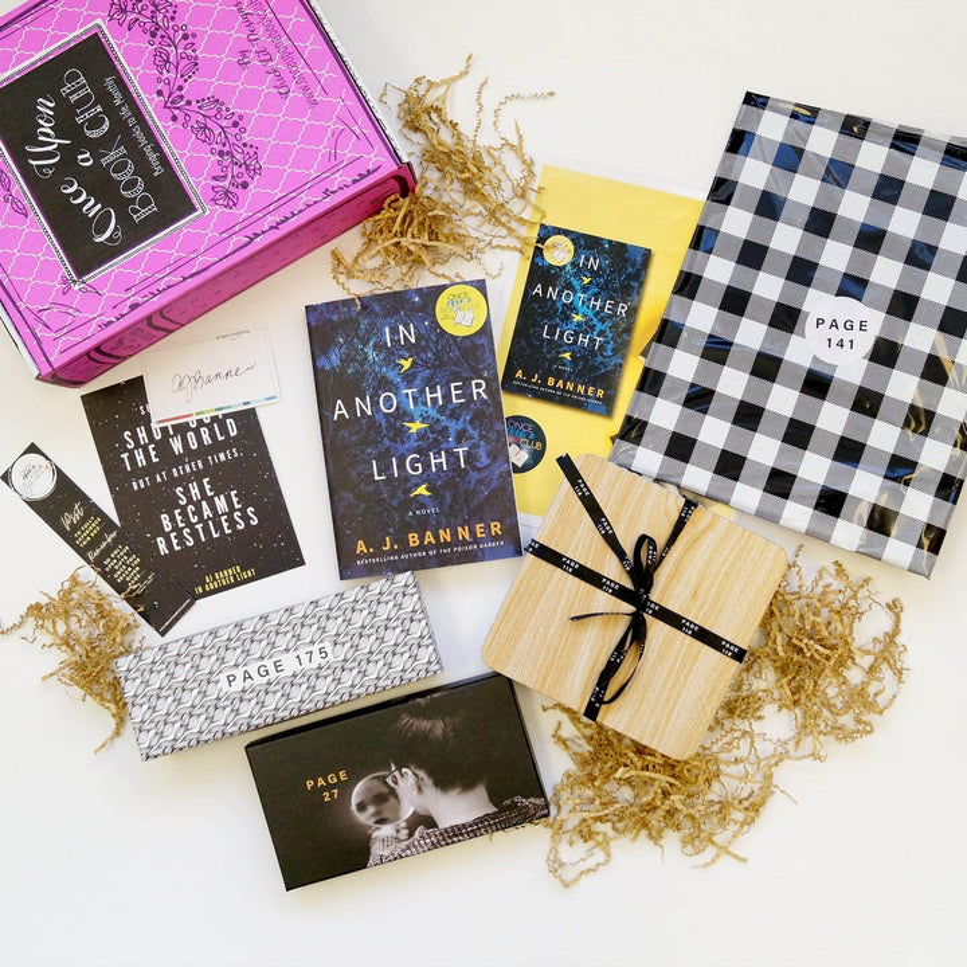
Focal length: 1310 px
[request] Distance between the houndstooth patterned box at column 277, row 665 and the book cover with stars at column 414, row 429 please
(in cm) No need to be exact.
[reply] About 20cm, straight-line.
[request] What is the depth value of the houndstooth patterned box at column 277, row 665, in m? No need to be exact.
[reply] The houndstooth patterned box at column 277, row 665 sits about 0.97m away.
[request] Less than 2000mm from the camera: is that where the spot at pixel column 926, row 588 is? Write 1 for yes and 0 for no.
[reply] 1
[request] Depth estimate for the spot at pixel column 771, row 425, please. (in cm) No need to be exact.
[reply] It's 98cm away.
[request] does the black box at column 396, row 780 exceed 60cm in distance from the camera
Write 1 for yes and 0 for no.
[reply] 1
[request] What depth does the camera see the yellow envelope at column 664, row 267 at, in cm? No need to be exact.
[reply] Somewhere near 100cm.
